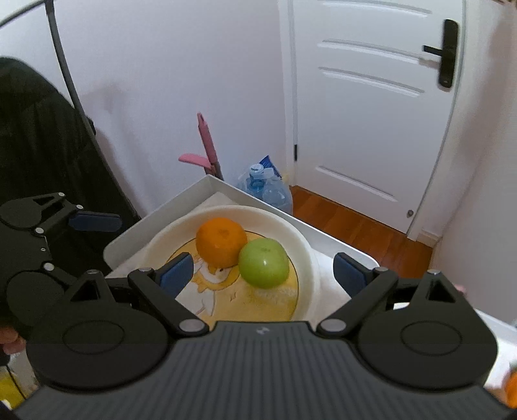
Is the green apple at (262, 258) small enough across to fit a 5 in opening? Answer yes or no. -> Yes.
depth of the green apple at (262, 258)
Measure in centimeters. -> 22.6 cm.
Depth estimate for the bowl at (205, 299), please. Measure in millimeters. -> 243 mm.
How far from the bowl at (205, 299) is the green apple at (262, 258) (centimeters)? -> 8.4 cm.
